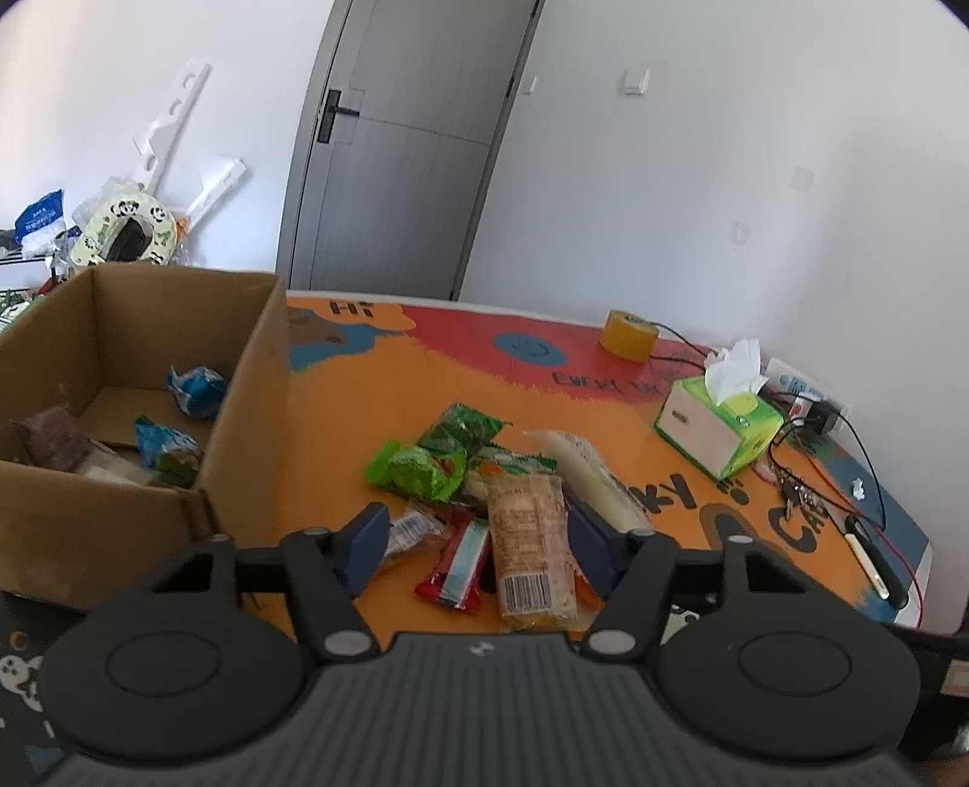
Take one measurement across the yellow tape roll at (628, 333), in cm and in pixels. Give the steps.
Actual size: about 7.9 cm
Edge pixels: (603, 326), (653, 347)
Size in the image = sqrt((653 - 603)^2 + (347 - 326)^2) = 54 px
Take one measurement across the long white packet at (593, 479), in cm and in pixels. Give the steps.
Actual size: about 3.0 cm
Edge pixels: (575, 495), (608, 468)
Size in the image = sqrt((608 - 575)^2 + (495 - 468)^2) = 43 px
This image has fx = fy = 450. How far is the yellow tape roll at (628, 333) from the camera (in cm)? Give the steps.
Distance from the camera = focal length * actual size / size in the image = 450 * 7.9 / 54 = 65.8 cm
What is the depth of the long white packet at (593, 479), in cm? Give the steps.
Distance from the camera = focal length * actual size / size in the image = 450 * 3.0 / 43 = 31.4 cm
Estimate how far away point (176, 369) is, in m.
0.271
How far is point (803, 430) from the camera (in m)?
0.607
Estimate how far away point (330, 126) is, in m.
1.520
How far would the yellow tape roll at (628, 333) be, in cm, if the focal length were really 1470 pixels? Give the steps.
Distance from the camera = focal length * actual size / size in the image = 1470 * 7.9 / 54 = 215.1 cm
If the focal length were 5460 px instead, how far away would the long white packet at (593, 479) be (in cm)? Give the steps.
Distance from the camera = focal length * actual size / size in the image = 5460 * 3.0 / 43 = 380.9 cm
